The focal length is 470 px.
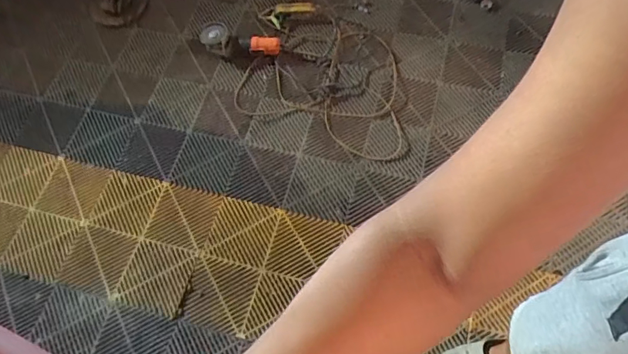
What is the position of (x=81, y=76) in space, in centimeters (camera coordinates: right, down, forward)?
(-81.9, -35.4, 164.7)

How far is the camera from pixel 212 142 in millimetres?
1568

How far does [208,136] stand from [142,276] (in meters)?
0.50

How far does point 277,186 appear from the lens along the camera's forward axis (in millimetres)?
1468

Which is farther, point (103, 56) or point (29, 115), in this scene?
point (103, 56)

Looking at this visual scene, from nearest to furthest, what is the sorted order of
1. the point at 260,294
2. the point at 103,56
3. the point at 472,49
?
the point at 260,294 → the point at 472,49 → the point at 103,56

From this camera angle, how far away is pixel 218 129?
1579 millimetres

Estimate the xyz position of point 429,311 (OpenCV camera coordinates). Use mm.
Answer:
(76, 89, 310)

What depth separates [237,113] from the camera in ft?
5.23

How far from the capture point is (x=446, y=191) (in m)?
0.29

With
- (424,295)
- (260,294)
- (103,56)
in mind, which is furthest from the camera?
(103,56)

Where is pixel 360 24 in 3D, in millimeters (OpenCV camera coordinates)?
(168, -550, 1689)

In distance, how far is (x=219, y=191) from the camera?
147.8 cm

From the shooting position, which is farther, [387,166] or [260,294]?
[387,166]

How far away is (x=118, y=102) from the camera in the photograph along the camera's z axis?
1.66 metres

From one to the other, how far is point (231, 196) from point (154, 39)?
30.09 inches

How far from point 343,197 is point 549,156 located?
1219 millimetres

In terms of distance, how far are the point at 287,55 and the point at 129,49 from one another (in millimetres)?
654

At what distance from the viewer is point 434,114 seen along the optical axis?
154.3 cm

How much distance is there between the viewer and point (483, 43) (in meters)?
1.64

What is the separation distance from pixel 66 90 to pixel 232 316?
39.60 inches

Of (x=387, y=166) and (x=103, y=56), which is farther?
(x=103, y=56)

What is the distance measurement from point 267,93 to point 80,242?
75.7cm
